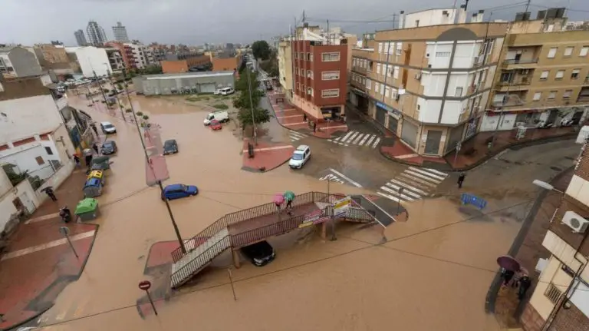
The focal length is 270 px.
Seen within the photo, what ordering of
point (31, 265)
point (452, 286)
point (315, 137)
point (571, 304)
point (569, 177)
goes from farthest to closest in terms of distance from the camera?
point (315, 137) > point (569, 177) > point (31, 265) > point (452, 286) > point (571, 304)

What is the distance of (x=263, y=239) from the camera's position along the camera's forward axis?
14.1 metres

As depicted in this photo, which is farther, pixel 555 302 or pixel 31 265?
pixel 31 265

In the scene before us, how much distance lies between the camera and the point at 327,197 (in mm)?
16375

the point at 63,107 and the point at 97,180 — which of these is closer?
the point at 97,180

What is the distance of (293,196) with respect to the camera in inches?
605

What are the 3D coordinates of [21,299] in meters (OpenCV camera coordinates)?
(-13.19, 6.46, 13.02)

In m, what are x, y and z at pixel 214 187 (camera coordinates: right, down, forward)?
(-6.56, 1.82, 22.00)

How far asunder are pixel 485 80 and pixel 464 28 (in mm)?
7382

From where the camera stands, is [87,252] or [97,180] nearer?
[87,252]

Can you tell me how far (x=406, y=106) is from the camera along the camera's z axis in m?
26.4

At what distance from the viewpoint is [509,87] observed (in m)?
27.2

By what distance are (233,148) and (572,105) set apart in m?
36.5

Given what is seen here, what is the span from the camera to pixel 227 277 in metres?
13.8

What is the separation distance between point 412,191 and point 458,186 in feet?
11.7

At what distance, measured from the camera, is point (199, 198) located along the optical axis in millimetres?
20594

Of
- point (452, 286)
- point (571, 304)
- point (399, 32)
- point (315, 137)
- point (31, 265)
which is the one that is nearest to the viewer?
point (571, 304)

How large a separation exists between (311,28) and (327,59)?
1777cm

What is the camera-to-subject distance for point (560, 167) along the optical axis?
73.9 ft

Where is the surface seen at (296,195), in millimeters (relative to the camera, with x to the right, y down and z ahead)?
(144, 2247, 20203)

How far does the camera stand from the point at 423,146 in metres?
25.4

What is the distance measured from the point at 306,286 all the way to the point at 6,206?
1979cm

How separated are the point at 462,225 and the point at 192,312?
16.0m
